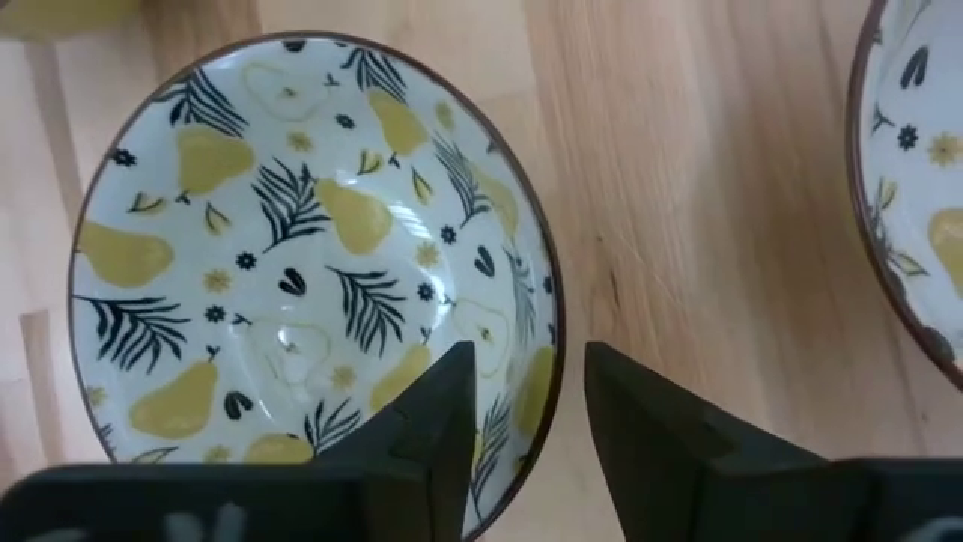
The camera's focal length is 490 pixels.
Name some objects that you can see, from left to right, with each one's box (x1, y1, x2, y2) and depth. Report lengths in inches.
- pear patterned plate: [71, 33, 564, 536]; 5.6 in
- yellow object: [77, 221, 175, 288]; 4.8 in
- yellow object: [129, 360, 218, 440]; 5.1 in
- yellow object: [176, 125, 254, 202]; 4.8 in
- yellow object: [316, 179, 393, 254]; 5.5 in
- yellow object: [369, 89, 427, 157]; 4.6 in
- yellow object: [451, 298, 512, 378]; 5.0 in
- pear patterned plate: [847, 0, 963, 388]; 4.4 in

